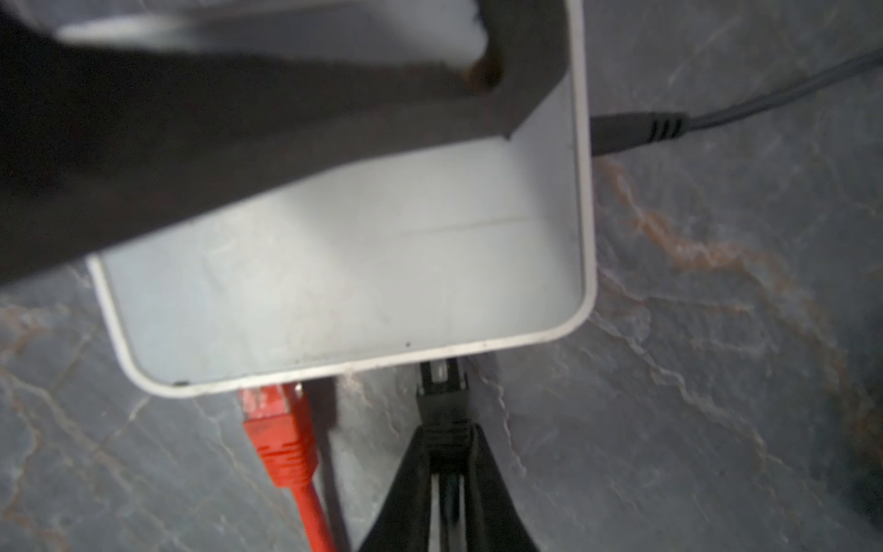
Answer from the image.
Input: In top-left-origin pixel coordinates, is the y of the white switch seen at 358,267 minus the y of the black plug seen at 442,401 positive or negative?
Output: negative
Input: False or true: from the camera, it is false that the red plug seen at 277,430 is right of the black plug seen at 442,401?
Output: true
